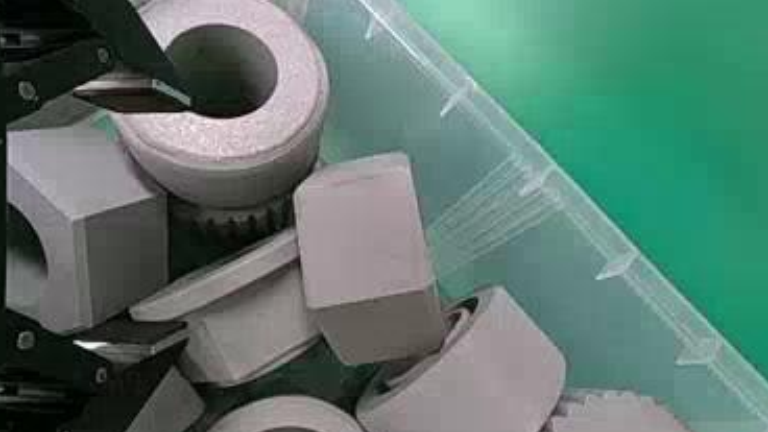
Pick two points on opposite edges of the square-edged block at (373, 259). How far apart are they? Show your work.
True size ≈ 4.9 cm
Edges: (303, 275), (425, 249)
Apparent size = √((425 − 303)² + (275 − 249)²) = 125 px
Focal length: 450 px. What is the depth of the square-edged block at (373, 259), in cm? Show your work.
Distance from the camera = focal length × true size ÷ apparent size = 450 × 4.9 ÷ 125 = 17.6 cm
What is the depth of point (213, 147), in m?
0.188
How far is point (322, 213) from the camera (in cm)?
18.1
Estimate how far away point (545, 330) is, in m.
0.239
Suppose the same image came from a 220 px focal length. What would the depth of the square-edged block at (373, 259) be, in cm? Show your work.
Distance from the camera = focal length × true size ÷ apparent size = 220 × 4.9 ÷ 125 = 8.6 cm
